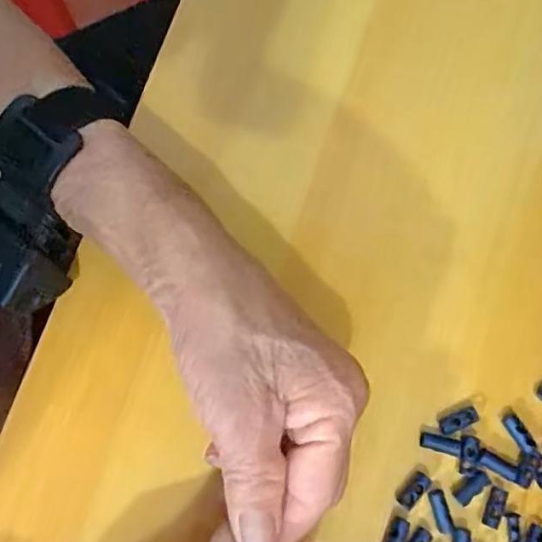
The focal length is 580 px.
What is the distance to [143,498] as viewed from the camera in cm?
26.9

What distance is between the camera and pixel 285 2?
1.041 feet

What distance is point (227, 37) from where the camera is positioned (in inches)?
12.61

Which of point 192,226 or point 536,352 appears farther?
point 536,352

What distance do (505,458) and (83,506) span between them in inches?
8.00

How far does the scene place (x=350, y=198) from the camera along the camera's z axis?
29.9cm

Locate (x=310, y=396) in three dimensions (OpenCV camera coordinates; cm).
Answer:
(1.5, 4.6, 21.2)

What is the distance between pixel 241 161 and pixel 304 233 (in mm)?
51

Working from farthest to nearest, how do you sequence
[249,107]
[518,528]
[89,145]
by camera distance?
[249,107]
[518,528]
[89,145]

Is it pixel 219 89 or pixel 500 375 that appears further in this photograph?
pixel 219 89

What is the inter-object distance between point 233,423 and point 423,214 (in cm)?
15.6

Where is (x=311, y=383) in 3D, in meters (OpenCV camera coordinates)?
(0.015, 0.041, 0.211)

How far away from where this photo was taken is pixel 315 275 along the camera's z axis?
295 mm

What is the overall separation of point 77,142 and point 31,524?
17.9 cm

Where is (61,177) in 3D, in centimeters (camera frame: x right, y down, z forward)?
(-8.7, -3.9, 24.0)

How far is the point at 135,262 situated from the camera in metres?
0.235

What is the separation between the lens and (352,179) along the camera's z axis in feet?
0.984

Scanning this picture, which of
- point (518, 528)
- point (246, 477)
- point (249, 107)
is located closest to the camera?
point (246, 477)

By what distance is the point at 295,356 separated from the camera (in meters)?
0.211

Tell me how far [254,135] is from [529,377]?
18.5 cm

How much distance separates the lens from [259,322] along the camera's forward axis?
0.212m

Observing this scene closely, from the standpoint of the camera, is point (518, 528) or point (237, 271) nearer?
point (237, 271)

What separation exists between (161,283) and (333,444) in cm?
9.1
